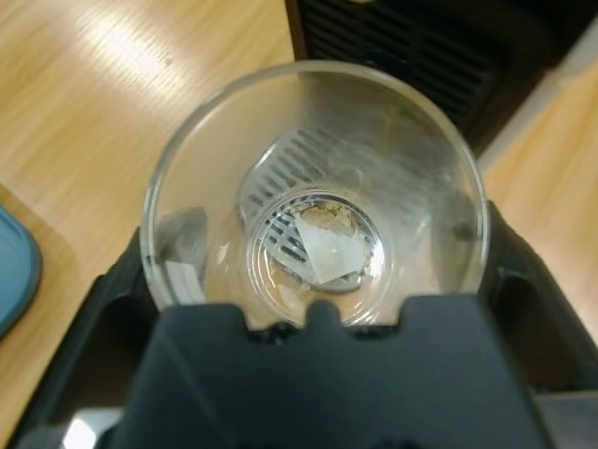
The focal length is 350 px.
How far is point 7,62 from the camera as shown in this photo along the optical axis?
0.247 metres

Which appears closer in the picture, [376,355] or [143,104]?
[376,355]

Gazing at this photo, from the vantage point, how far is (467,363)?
4.8 cm

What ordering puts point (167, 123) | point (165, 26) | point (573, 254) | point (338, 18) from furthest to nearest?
point (165, 26) > point (167, 123) > point (573, 254) > point (338, 18)

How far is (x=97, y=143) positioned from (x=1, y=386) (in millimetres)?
140

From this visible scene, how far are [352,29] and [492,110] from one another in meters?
0.051

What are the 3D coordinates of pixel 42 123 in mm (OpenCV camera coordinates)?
(-162, -64, 230)

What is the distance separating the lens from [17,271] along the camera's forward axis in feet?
0.648

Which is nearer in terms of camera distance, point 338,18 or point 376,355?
point 376,355

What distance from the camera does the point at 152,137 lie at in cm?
22.2

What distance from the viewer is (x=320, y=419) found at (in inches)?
1.74

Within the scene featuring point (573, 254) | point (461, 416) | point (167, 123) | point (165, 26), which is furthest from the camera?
point (165, 26)

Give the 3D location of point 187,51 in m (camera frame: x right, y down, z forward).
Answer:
(-0.074, -0.115, 0.241)

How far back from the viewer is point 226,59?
0.777 ft

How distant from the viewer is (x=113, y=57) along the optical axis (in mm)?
242

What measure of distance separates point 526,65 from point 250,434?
104 mm

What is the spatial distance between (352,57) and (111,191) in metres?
0.160

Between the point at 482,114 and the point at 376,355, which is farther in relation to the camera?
the point at 482,114

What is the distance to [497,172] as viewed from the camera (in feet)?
0.658

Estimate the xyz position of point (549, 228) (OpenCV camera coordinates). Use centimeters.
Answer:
(13.8, 0.2, 18.9)

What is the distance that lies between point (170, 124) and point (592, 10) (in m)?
0.209

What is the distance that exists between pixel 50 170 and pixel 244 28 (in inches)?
6.01

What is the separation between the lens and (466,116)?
0.117 m
